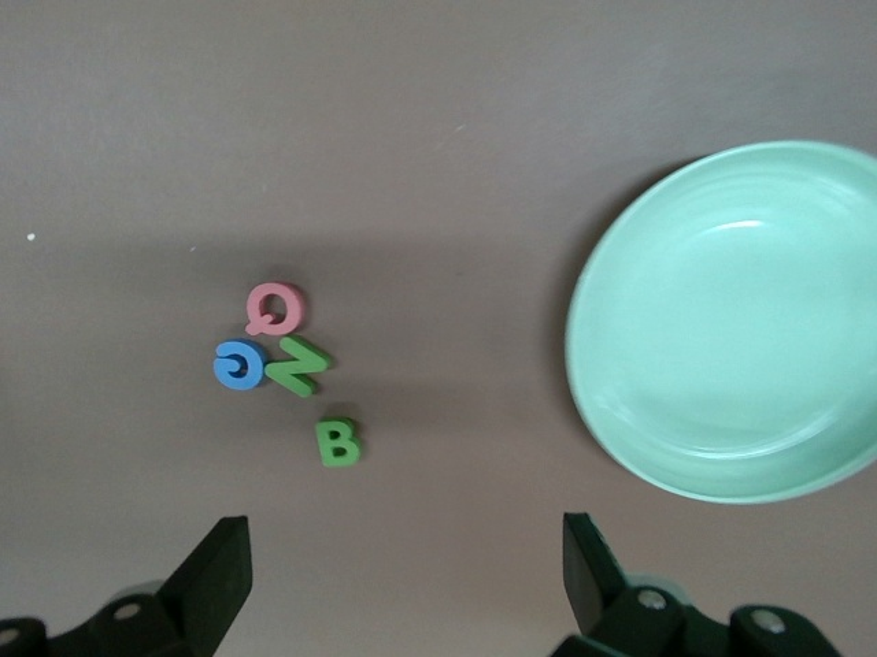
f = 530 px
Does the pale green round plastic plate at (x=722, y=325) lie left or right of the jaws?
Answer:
right
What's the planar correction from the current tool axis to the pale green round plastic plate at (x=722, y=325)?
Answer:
0.173 m right, 0.047 m up
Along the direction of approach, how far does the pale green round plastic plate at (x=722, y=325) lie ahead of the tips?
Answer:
0.142 m
